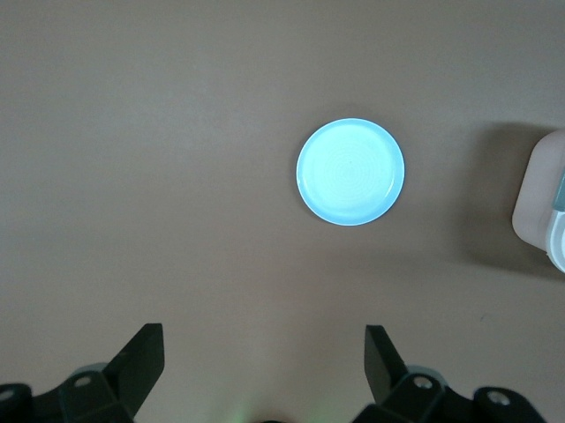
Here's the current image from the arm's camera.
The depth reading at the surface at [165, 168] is 63.3 cm.
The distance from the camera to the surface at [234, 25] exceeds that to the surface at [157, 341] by 43.8 cm.
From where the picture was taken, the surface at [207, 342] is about 68.6 cm away.
